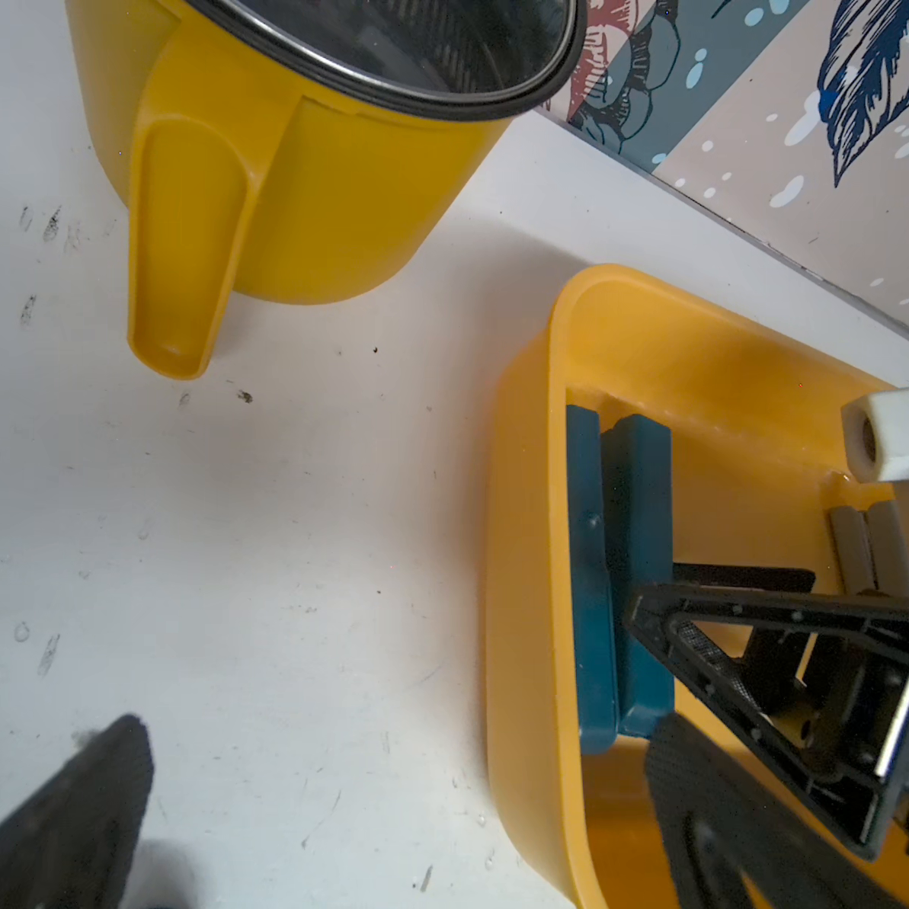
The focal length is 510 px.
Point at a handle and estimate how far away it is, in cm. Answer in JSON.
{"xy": [219, 100], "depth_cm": 11.5}
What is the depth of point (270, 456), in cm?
21.6
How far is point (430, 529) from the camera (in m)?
0.237
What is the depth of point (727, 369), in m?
0.286
